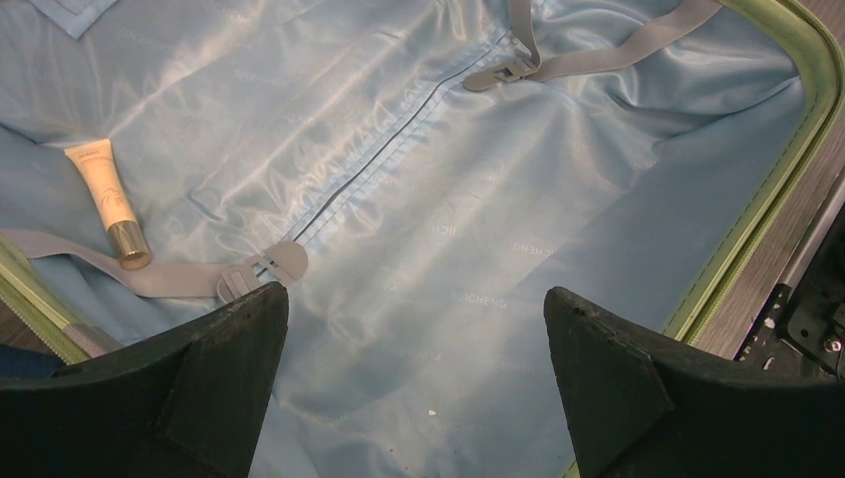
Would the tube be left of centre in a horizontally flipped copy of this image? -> No.
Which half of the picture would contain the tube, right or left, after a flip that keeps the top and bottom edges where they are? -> Right.
